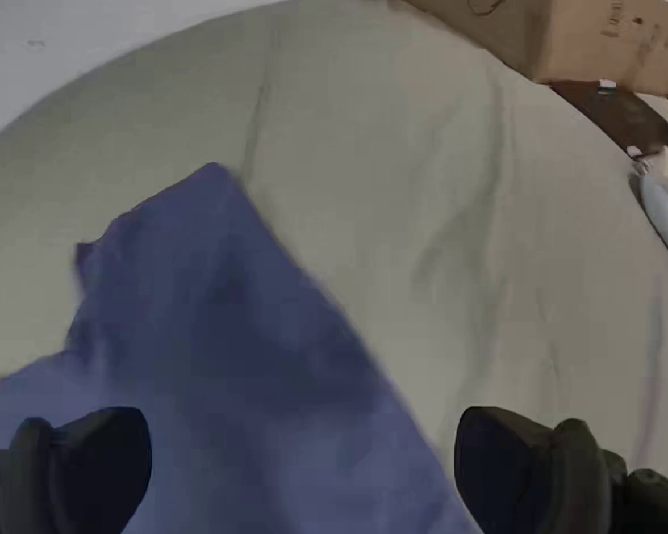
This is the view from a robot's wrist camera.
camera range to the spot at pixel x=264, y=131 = 0.288 metres.
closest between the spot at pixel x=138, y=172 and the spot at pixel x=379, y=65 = The spot at pixel x=138, y=172.
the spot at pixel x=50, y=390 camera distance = 0.179 metres.
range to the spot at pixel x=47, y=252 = 0.238 metres.
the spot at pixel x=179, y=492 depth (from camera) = 0.142 metres.
